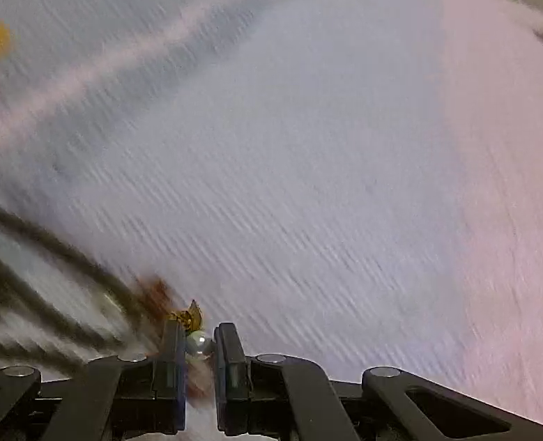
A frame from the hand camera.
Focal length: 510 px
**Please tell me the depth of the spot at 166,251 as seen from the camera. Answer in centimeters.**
around 23.6 cm

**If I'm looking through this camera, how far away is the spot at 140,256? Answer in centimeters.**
around 23.1 cm

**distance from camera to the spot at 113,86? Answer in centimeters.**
around 33.2 cm

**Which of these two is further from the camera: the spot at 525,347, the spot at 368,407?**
the spot at 525,347

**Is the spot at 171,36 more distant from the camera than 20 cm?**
yep

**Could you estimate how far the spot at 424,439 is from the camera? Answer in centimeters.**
around 6.8 cm

